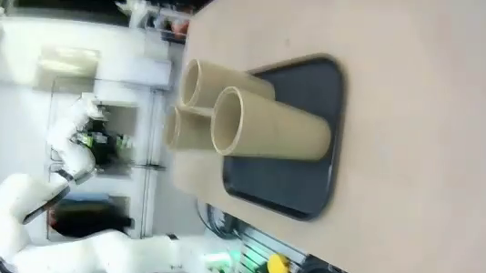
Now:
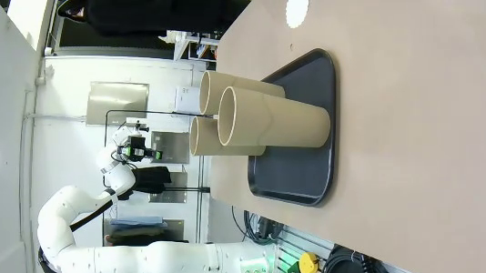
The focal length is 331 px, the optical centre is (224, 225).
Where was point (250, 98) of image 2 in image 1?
[256, 106]
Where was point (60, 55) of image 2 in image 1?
[12, 16]
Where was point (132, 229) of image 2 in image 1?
[77, 205]
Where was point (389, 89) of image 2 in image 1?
[408, 118]
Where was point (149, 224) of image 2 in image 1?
[95, 200]
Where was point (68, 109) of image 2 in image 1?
[16, 74]
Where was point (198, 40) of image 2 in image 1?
[158, 10]
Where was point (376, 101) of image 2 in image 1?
[390, 127]
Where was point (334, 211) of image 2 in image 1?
[326, 228]
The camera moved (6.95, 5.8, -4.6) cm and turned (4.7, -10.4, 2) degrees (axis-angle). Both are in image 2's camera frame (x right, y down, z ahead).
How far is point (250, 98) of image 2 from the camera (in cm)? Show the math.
In image 1: (256, 106)
Lens distortion: too large to triangulate
Depth by eye: about 43.0 cm
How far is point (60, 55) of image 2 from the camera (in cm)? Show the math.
In image 1: (12, 16)
Lens distortion: too large to triangulate
Depth by eye: about 358.1 cm
